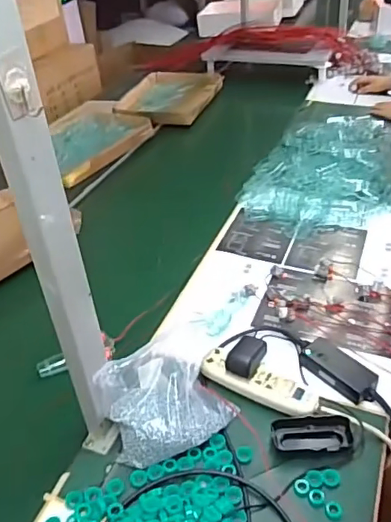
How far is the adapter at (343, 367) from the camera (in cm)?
80.6
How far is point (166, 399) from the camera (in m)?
0.673
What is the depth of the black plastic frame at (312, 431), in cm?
72.5
